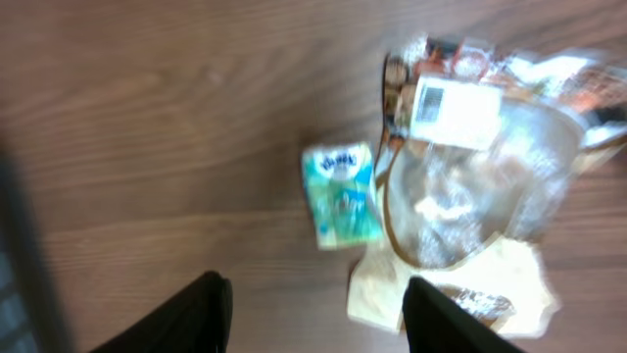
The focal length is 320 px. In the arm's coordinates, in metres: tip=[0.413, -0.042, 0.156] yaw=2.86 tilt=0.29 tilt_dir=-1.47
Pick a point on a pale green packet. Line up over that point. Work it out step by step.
Pale green packet: pixel (338, 176)
Spot straight below the gripper: (334, 189)
Error right in the image ≈ 0.003 m
Error up in the image ≈ 0.009 m
Image right, in the arm's axes = (cos(yaw), sin(yaw)) = (cos(2.86), sin(2.86)) = (-0.961, 0.278)
Image up, in the arm's axes = (-sin(yaw), cos(yaw)) = (-0.278, -0.961)
Move = error right * image right + error up * image up = 0.003 * (-0.961, 0.278) + 0.009 * (-0.278, -0.961) = (-0.005, -0.008) m
Goal = tip + move = (0.413, -0.042) + (-0.005, -0.008) = (0.408, -0.050) m
Length of the move = sqrt((-0.005)^2 + (-0.008)^2) = 0.009 m
Already lined up (within 0.02 m)? 0.009 < 0.02, so yes
